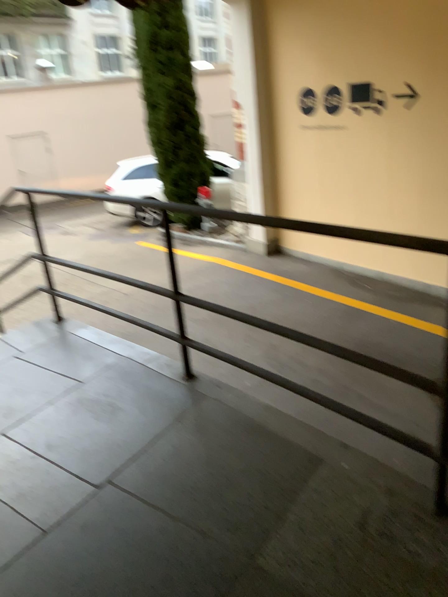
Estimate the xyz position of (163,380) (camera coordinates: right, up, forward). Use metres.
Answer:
(-0.31, -0.46, 2.60)

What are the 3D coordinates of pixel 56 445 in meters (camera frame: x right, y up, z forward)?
(-0.74, -0.68, 2.19)

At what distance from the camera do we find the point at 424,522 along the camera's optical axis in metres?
1.62

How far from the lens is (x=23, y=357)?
3.00 m

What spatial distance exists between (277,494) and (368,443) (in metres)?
1.54

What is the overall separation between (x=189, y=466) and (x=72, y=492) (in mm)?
459

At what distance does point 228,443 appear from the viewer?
2.10 metres

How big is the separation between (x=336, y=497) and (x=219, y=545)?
45 cm

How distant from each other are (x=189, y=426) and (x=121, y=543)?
64cm

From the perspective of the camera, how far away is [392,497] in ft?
5.72

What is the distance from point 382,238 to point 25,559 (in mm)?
1557

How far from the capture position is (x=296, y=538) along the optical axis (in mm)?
1616

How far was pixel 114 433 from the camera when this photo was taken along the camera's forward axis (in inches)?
87.7

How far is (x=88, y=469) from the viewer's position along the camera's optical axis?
203cm

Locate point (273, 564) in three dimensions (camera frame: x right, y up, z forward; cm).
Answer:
(16, -85, 154)

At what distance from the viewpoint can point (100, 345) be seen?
10.0 feet

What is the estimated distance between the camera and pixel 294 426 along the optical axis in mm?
2199
